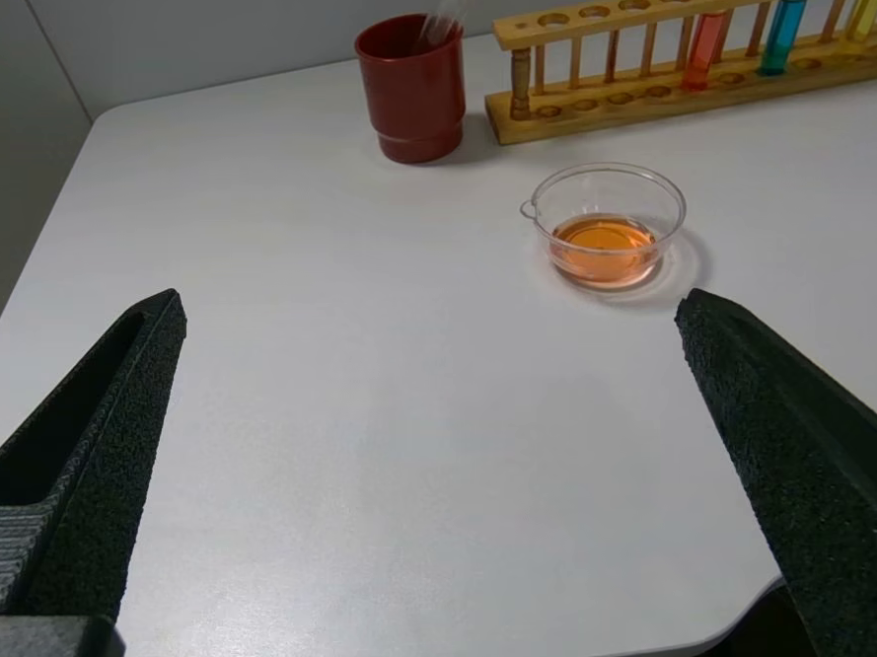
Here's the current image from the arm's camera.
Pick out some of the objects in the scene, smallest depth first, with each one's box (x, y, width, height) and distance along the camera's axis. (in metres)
- glass dish: [521, 163, 165, 127]; 0.413 m
- test tube: [682, 12, 44, 79]; 0.464 m
- red cup: [355, 14, 111, 149]; 0.472 m

